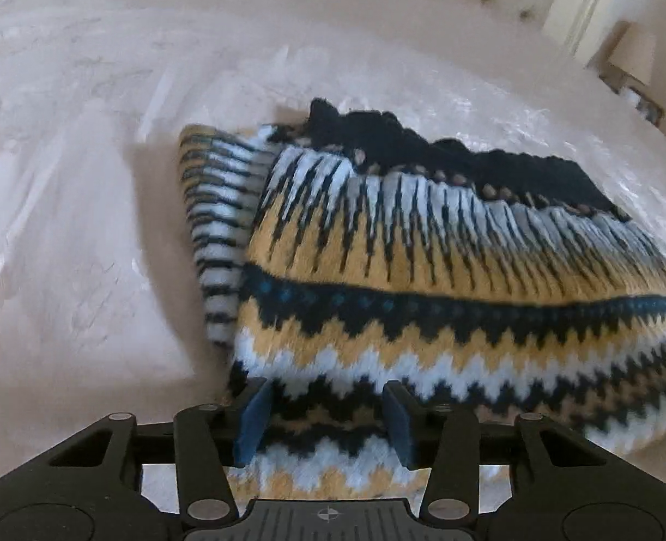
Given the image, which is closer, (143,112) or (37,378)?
(37,378)

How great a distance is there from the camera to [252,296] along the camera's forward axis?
0.157m

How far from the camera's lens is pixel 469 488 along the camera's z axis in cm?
6.4

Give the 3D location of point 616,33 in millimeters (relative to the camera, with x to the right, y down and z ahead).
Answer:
(1098, -948, 1109)

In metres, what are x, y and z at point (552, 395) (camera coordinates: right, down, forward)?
(0.109, 0.060, 0.174)

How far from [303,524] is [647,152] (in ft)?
2.936

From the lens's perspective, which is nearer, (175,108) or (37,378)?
(37,378)

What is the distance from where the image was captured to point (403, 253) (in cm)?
19.3

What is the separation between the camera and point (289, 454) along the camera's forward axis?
0.128m

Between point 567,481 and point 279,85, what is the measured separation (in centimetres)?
34.5

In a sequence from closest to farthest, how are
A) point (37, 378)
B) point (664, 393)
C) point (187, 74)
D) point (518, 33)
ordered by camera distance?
point (37, 378) < point (664, 393) < point (187, 74) < point (518, 33)

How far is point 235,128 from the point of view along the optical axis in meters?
0.259

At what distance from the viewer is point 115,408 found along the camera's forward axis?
0.121m

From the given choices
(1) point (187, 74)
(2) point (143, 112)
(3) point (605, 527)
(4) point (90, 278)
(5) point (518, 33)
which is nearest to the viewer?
(3) point (605, 527)

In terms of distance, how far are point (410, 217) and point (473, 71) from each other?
48.2 centimetres

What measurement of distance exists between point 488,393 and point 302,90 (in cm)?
28.1

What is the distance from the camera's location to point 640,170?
1.703 ft

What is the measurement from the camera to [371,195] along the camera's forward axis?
0.694 ft

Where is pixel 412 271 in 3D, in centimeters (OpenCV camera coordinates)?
(3.7, 0.0, 18.8)

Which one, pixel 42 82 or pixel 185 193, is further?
pixel 42 82

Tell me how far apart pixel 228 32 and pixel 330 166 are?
1.060 ft

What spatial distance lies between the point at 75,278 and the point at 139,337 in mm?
43

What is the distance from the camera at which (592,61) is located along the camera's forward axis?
1201 millimetres
